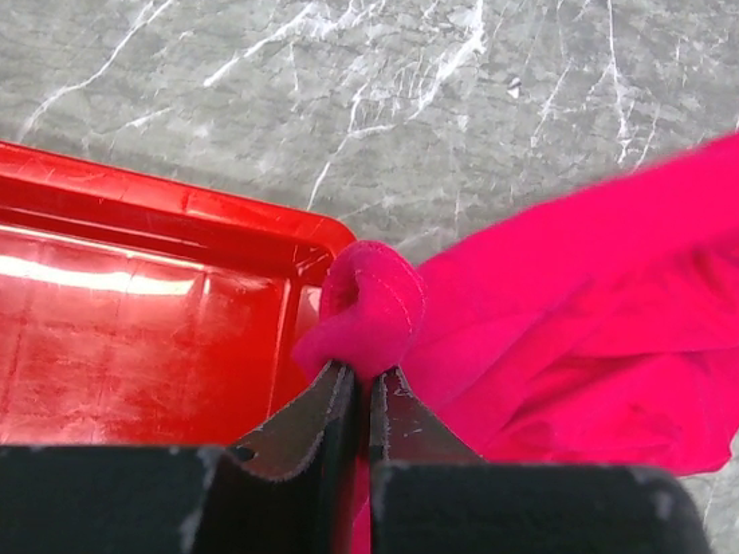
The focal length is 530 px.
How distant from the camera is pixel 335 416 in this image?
0.09 metres

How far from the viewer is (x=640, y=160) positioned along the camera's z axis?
0.38 meters

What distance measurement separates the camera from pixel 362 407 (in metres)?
0.12

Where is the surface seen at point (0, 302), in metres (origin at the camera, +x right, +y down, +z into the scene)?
(-0.174, 0.012, 0.251)

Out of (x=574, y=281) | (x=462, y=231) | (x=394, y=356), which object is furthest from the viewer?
(x=462, y=231)

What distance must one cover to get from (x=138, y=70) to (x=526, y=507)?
0.31 metres

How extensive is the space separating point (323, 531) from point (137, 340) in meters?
0.22

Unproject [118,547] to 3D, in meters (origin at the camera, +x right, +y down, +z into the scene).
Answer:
(-0.015, 0.016, 0.030)

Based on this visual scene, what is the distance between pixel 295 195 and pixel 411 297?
0.18m

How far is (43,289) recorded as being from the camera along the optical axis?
0.26 metres

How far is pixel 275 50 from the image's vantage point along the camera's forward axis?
30.5 centimetres

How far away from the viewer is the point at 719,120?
40.7 centimetres

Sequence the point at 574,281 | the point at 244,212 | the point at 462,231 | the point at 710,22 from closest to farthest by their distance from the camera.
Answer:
the point at 244,212 < the point at 574,281 < the point at 462,231 < the point at 710,22

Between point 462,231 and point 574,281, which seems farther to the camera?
point 462,231

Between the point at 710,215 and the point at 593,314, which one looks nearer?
the point at 593,314

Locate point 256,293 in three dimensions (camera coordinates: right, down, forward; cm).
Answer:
(-6.0, 0.9, 28.6)

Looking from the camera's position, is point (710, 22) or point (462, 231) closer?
point (462, 231)

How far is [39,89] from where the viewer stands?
0.880ft

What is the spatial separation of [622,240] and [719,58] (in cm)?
22.4

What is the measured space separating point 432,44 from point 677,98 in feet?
0.68

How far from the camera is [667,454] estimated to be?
315 mm

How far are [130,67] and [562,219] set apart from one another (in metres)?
0.25

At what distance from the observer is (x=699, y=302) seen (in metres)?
0.33
